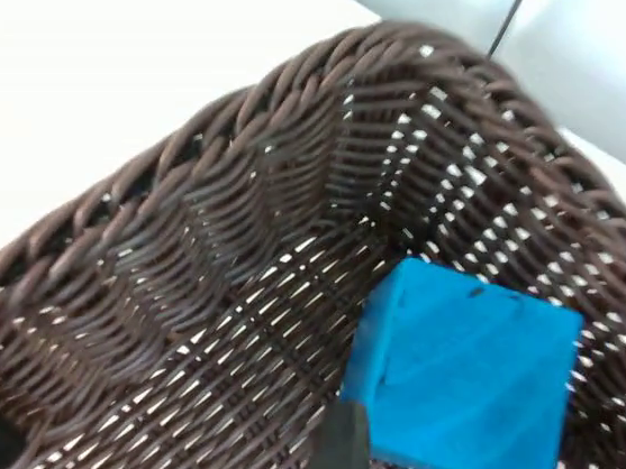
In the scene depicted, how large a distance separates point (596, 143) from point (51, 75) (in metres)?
0.309

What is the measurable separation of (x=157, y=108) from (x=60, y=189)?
65 millimetres

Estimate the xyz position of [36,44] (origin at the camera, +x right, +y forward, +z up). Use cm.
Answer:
(-14.7, 37.5, 10.1)

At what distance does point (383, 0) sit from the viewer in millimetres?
409

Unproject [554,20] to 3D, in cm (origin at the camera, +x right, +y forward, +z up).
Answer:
(12.2, 35.3, 10.8)

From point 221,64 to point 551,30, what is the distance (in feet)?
0.567

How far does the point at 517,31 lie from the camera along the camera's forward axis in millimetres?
376

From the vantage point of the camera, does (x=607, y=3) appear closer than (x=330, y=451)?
No

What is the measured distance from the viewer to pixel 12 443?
0.618 ft

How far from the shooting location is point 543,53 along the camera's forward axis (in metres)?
0.378

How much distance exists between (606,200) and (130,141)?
0.238m

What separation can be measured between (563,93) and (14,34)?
0.303 m

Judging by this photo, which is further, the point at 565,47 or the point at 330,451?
the point at 565,47

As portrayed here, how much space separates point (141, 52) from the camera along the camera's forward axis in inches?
14.79

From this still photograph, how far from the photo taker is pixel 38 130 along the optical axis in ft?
1.179

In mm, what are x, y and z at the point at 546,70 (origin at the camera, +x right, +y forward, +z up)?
(130, 386, 91)

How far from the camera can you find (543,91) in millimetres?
402

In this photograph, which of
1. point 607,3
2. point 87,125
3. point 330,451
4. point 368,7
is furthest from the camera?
point 368,7

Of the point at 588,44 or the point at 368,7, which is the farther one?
the point at 368,7

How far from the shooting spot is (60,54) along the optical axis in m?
0.373

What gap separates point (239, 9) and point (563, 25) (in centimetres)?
17.1

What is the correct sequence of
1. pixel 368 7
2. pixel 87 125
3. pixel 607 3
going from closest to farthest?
pixel 607 3
pixel 87 125
pixel 368 7

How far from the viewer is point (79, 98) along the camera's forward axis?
0.366 metres
